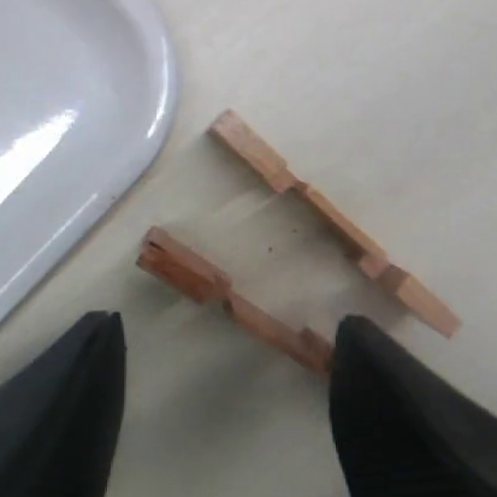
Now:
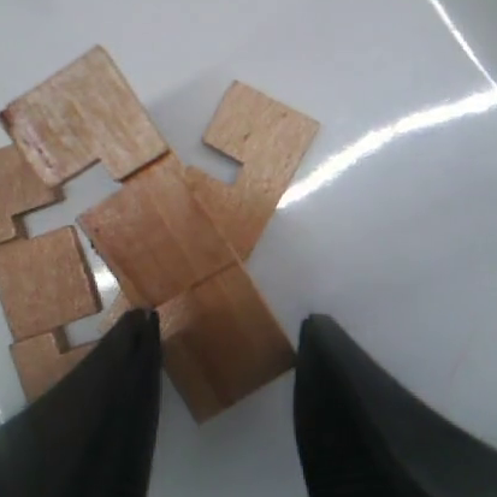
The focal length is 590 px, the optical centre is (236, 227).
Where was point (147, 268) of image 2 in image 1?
moved
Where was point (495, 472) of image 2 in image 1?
on the gripper
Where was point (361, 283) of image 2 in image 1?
out of view
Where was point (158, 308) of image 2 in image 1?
moved
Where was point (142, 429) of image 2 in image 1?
on the gripper
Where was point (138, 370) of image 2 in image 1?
on the gripper
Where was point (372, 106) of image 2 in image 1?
out of view
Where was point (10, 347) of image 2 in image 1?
out of view
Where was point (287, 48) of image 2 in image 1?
out of view
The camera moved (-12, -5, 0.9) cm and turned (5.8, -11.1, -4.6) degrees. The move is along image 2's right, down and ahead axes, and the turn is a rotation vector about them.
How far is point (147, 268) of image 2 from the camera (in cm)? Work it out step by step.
Same point in image 1: it moved, so can't triangulate
Estimated depth ≈ 11.4 cm
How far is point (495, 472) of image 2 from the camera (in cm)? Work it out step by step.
Same point in image 1: it moves with the camera, so can't triangulate
Estimated depth ≈ 6.5 cm
